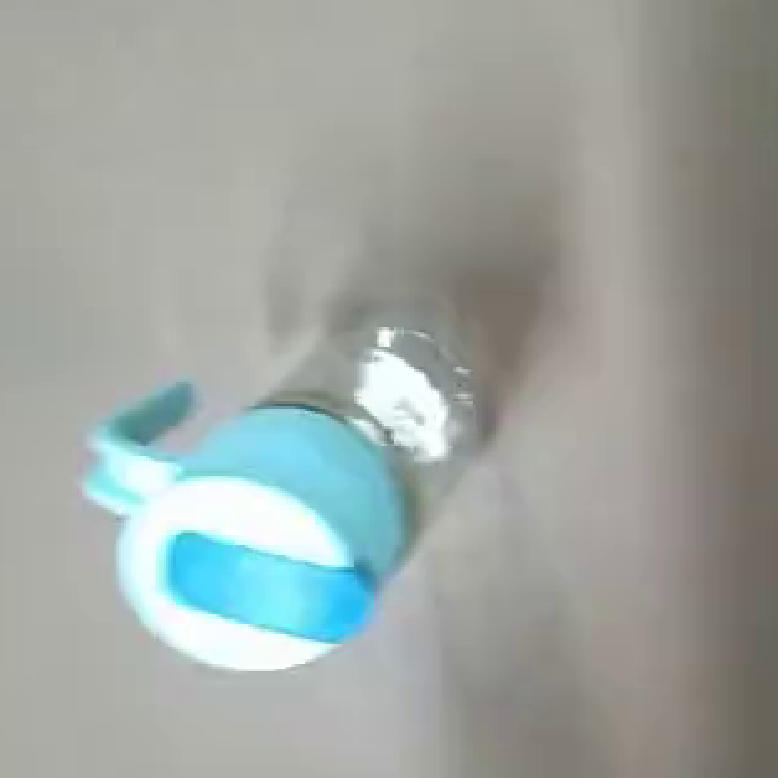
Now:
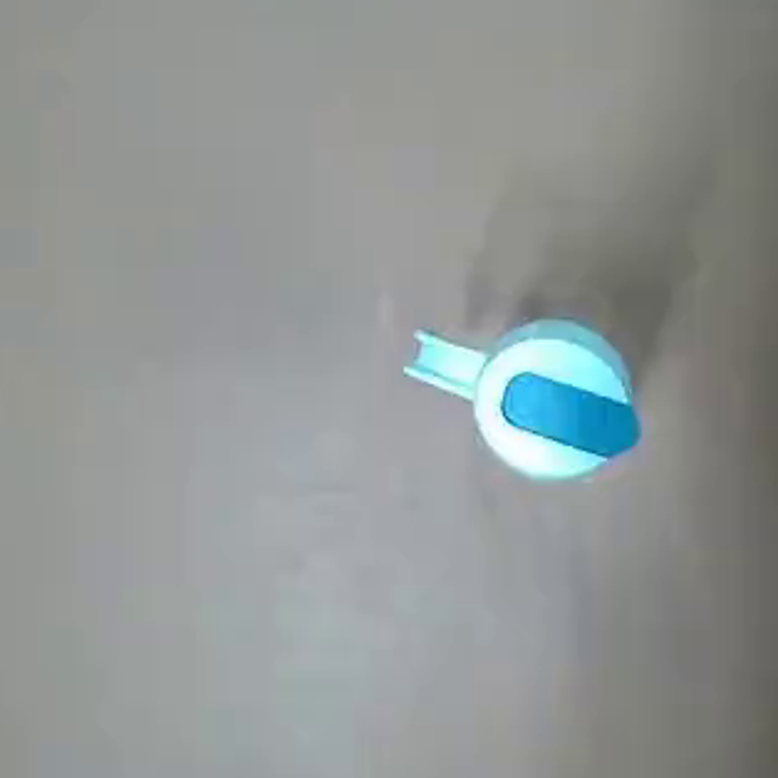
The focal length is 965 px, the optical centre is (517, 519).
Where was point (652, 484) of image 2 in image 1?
[531, 533]
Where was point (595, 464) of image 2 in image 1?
[313, 657]
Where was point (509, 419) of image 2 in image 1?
[180, 598]
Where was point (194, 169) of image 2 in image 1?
out of view
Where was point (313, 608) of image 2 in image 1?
[133, 692]
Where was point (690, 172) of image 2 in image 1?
[547, 117]
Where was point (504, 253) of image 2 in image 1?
[308, 246]
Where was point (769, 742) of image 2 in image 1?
out of view
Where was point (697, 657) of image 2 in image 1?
[604, 736]
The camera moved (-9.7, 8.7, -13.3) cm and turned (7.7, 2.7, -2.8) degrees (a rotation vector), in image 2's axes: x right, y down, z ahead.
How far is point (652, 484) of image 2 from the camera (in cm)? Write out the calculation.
Match in image 1: (531, 533)
Lens distortion: small
With the camera's turn undone = (531, 533) rotated by (-7.7, -2.7, 2.8) degrees = (481, 663)
Disparity in y = 663 - 484 = 179 px
Pixels from centre = 663 - 519 = 144 px
Depth = (focal length * move down - pixels from centre * move ahead) / disparity = (965 * 8.7 - 144 * (-13.3)) / 179 = (8395.5 - (-1915.2)) / 179 = 10310.7 / 179 = 57.6 cm
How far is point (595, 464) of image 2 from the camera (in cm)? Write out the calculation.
Match in image 1: (313, 657)
Lens distortion: small
With the camera's turn undone = (313, 657) rotated by (-7.7, -2.7, 2.8) degrees = (248, 783)
Disparity in x = 248 - 595 = -347 px
Pixels from centre = 248 - 517 = -269 px
Depth = (focal length * move right - pixels from centre * move ahead) / disparity = (965 * (-9.7) - (-269) * (-13.3)) / (-347) = (-9360.5 - 3577.7) / (-347) = -12938.2 / (-347) = 37.3 cm
